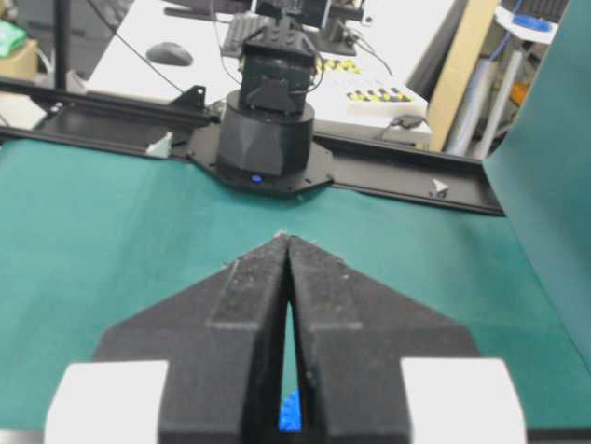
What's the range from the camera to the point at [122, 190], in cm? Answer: 71.4 cm.
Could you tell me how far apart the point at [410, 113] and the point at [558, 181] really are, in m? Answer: 0.555 m.
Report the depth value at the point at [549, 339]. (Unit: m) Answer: 0.631 m.
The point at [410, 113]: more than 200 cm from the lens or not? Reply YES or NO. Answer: NO.
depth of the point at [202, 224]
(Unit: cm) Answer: 68.7 cm.
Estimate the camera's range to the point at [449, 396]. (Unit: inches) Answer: 2.7 in.
